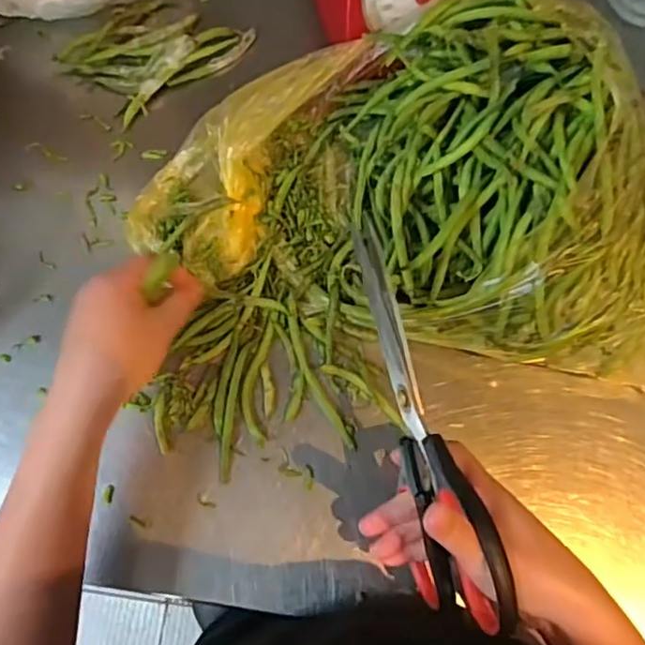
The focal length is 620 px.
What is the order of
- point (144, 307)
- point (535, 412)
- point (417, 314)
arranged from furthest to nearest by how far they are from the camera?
point (535, 412) → point (417, 314) → point (144, 307)

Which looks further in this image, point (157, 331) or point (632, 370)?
point (632, 370)

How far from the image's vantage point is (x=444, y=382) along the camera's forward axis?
49.8cm

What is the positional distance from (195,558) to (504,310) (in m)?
0.262

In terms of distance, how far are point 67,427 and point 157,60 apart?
32.5 cm

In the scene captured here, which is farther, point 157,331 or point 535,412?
point 535,412

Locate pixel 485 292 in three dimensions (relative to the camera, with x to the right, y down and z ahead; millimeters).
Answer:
(99, -17, 390)

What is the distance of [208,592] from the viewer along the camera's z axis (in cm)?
40.4

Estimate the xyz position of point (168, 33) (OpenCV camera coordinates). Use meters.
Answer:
(-0.131, -0.240, 0.528)

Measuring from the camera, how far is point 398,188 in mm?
449

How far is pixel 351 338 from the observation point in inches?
18.06

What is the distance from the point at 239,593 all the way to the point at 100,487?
0.119 m

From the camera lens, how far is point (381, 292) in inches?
14.73

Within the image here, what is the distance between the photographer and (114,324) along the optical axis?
35.5cm

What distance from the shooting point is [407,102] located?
431mm

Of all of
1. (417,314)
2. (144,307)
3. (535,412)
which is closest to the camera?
(144,307)

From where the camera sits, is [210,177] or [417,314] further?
[210,177]

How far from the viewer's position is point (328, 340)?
448 millimetres

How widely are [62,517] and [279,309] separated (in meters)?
0.200

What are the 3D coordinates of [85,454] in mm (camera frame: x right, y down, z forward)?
(-131, 73, 334)

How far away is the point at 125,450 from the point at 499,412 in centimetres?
28.2

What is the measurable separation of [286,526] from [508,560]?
162 mm

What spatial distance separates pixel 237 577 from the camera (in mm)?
409
